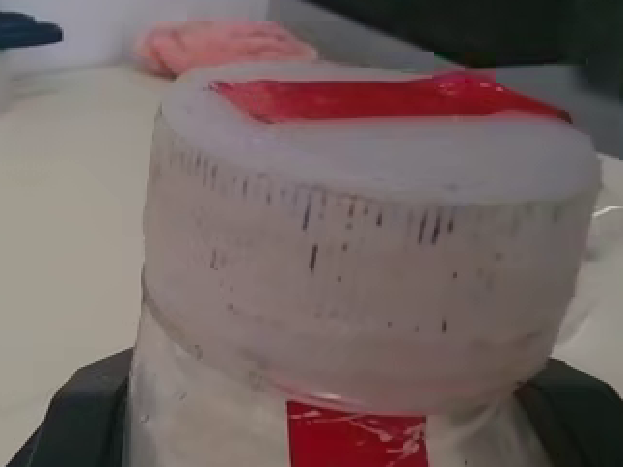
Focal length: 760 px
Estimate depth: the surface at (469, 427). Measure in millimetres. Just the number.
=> 67
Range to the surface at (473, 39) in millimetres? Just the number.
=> 93
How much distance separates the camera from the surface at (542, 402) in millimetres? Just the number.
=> 73
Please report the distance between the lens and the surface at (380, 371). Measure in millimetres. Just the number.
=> 60
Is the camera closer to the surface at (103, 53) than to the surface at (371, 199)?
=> No
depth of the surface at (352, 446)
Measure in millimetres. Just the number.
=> 61
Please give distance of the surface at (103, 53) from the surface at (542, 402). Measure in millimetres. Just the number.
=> 726
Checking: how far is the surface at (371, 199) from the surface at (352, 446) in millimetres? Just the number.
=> 21
